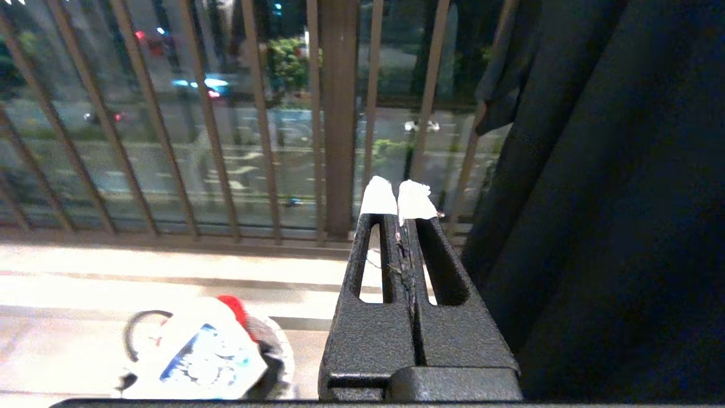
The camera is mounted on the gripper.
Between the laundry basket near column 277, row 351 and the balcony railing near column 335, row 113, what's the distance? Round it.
approximately 58 centimeters
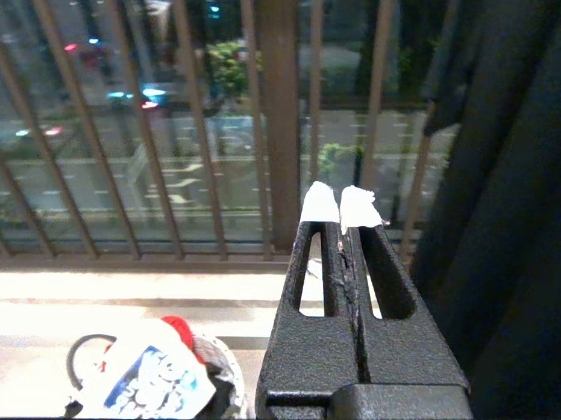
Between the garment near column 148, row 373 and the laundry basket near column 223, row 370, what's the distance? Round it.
approximately 17 centimeters
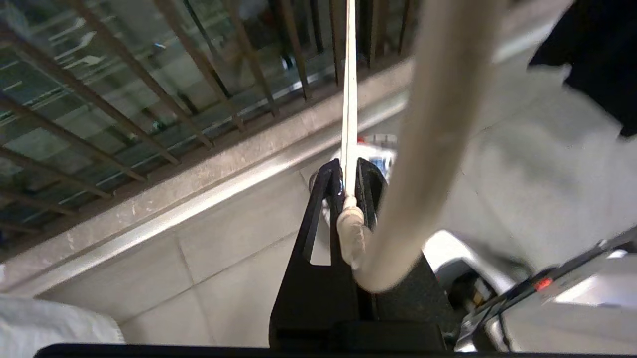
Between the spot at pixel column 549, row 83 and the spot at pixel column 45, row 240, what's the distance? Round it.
approximately 218 centimeters
